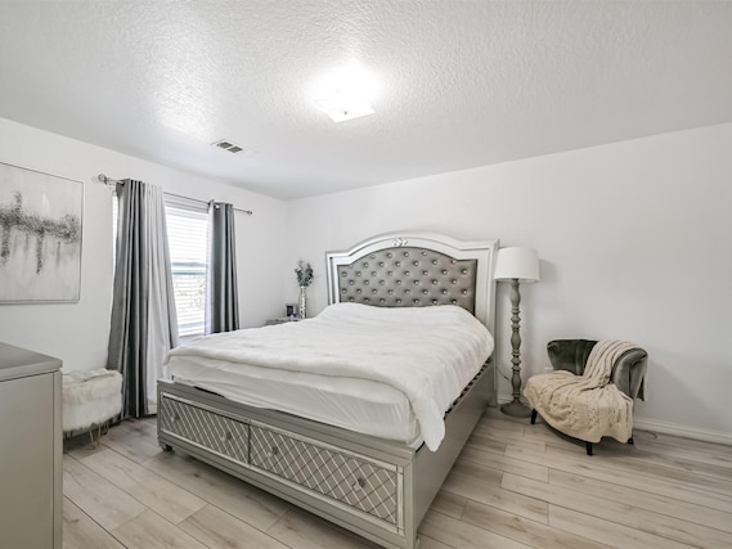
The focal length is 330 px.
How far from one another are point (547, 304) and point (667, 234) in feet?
3.37

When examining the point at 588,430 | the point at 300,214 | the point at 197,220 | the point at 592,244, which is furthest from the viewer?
the point at 300,214

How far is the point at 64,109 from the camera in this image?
2195 mm

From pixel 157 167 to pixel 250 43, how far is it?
2.26 metres

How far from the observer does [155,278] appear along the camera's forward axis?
3108 millimetres

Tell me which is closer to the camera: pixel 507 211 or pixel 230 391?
pixel 230 391

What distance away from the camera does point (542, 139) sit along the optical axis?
114 inches

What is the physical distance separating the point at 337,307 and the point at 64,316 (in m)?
2.43

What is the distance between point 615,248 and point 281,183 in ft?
11.3

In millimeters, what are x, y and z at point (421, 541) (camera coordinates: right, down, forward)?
(251, 1243, 1556)

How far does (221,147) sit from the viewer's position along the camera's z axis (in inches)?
114

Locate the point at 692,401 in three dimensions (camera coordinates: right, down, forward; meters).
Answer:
(2.53, 0.99, 2.72)

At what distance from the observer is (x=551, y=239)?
10.5 feet

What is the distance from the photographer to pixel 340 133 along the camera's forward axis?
8.83ft

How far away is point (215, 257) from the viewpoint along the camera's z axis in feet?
12.5

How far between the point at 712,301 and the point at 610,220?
3.00 ft

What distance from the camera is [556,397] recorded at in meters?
2.52

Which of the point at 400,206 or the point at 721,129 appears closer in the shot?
the point at 721,129

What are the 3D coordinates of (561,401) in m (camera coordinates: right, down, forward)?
(1.40, 0.92, 2.47)

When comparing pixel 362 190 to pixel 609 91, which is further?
pixel 362 190

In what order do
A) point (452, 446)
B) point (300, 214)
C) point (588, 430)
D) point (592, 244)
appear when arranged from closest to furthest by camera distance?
point (452, 446) → point (588, 430) → point (592, 244) → point (300, 214)

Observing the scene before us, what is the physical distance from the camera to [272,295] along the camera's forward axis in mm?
4623

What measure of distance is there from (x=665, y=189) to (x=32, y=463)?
163 inches
